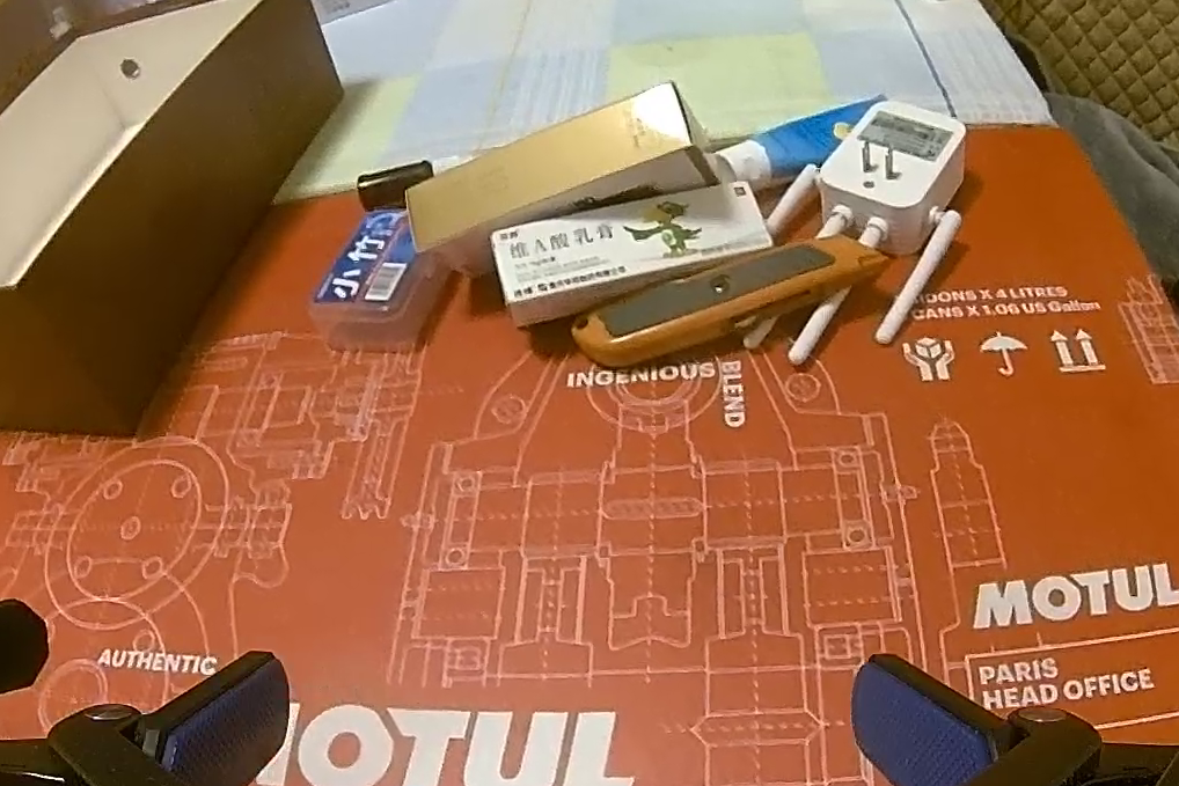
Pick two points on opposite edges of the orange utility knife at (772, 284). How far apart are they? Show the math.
Physical size ≈ 14.4 cm
Edges: (579, 345), (879, 252)
Size in pixels = √((879 − 579)² + (345 − 252)²) = 314 px
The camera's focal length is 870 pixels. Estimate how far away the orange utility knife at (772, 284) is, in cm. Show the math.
Depth = focal length × physical size ÷ size in pixels = 870 × 14.4 ÷ 314 = 39.9 cm
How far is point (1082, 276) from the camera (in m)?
0.379
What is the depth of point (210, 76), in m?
0.464
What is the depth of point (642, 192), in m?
0.396
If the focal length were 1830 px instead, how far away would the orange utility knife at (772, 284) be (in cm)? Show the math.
Depth = focal length × physical size ÷ size in pixels = 1830 × 14.4 ÷ 314 = 83.9 cm
